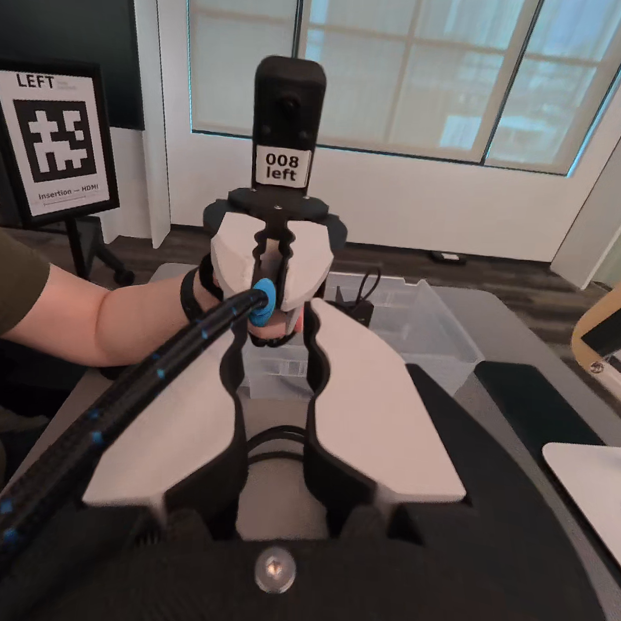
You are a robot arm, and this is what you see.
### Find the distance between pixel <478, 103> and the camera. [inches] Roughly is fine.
109 inches

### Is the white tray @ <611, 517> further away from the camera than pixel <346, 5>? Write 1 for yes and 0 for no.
0

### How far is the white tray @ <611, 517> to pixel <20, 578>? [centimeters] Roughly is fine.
53 centimeters

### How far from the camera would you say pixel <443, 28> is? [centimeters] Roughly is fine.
252 centimeters

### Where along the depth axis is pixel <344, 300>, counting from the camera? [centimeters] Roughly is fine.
61 centimeters

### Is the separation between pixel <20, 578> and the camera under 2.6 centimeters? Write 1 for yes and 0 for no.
0

